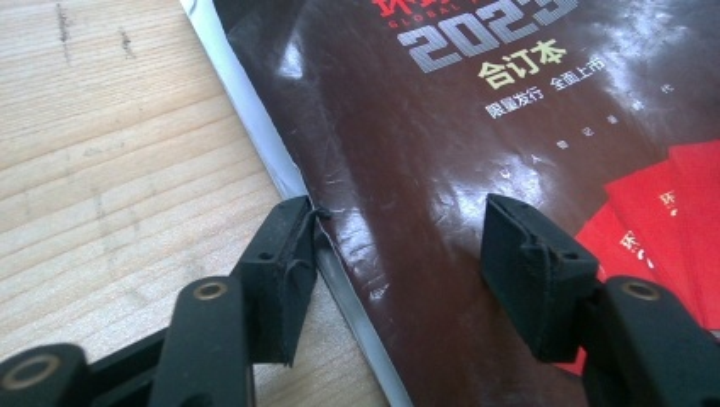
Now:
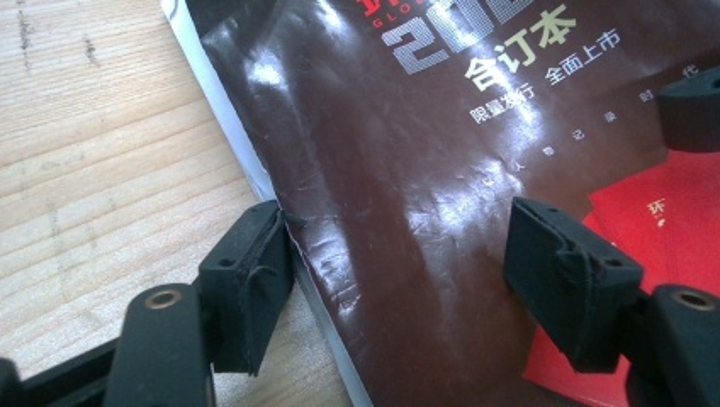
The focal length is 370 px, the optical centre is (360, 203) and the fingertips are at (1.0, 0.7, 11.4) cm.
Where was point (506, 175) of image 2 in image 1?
[523, 167]
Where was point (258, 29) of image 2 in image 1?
[281, 24]
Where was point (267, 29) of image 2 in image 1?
[289, 24]
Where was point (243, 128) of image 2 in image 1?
[272, 121]
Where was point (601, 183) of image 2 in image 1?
[615, 176]
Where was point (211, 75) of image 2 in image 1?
[235, 69]
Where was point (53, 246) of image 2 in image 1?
[99, 228]
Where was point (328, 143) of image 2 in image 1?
[352, 137]
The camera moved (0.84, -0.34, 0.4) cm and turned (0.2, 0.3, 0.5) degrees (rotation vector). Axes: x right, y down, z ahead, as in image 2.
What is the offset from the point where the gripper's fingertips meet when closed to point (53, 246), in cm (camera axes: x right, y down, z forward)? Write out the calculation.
Same point in image 1: (99, 228)
Lens distortion: small
Corrected for the turn = (99, 228) rotated by (-0.2, -0.3, -0.5) degrees = (96, 232)
Shift in x = 96 − 53 = 43 px
Pixels from centre = 96 − 360 = -264 px
Depth = (focal length × move right − pixels from centre × move ahead) / shift = (370 × 0.84 − (-264) × 0.4) / 43 = (310.8 − (-105.6)) / 43 = 416.4 / 43 = 9.7 cm
Right of the camera = (x − centre x) × depth / focal length = (53 − 360) × 9.7 / 370 = -8.0 cm
Down from the camera = (y − centre y) × depth / focal length = (246 − 203) × 9.7 / 370 = 1.1 cm
Offset = (right, down, depth) − fingertips = (-8.0, 1.1, 9.7) − (1.0, 0.7, 11.4) = (-9.0, 0.4, -1.7) cm
Between the fingers? no
